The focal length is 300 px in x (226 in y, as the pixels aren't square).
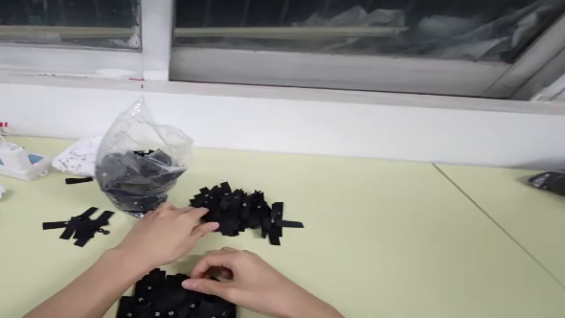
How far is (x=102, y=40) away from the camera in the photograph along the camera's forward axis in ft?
1.69

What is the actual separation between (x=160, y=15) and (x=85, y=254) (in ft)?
1.68

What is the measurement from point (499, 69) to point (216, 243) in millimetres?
673

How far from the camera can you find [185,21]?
44.41 inches

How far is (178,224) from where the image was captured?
33.5 cm

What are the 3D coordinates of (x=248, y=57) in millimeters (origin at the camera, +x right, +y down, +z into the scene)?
(-70, -253, 636)

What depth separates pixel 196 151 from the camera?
63.1 cm

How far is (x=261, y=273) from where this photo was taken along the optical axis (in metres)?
0.32

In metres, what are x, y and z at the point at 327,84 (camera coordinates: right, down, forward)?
(0.073, -0.182, 0.684)

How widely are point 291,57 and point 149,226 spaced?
0.51 m

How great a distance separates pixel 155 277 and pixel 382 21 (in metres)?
0.83

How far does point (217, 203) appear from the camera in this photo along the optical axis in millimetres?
455

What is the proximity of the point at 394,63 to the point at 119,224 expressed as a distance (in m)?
0.62

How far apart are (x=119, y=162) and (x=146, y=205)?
11.2cm

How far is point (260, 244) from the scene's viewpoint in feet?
1.42

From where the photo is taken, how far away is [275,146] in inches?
27.26

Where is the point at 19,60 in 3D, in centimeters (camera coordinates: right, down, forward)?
(-48.5, -26.4, 48.8)

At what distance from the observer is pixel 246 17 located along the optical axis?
3.145ft
